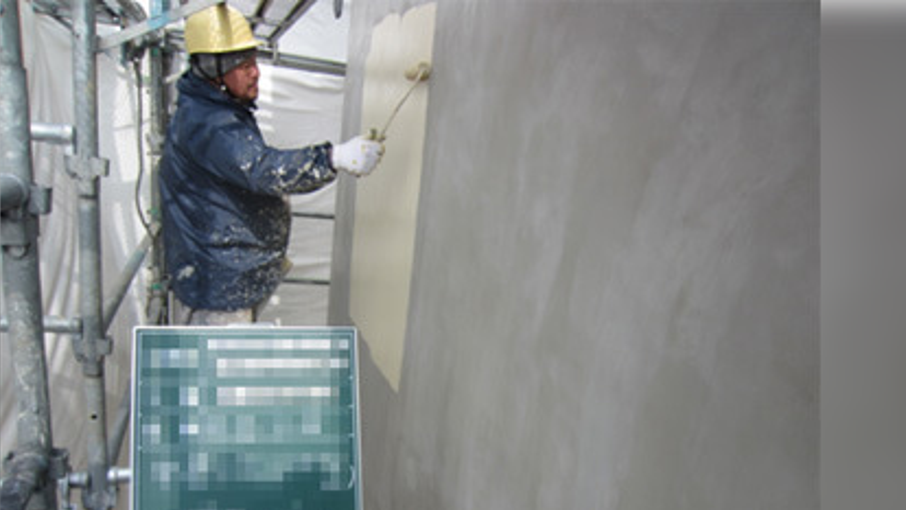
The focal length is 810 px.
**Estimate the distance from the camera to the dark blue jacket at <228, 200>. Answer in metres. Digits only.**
3.22

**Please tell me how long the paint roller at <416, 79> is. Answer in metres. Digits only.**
0.29

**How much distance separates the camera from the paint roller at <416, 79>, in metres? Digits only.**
2.54

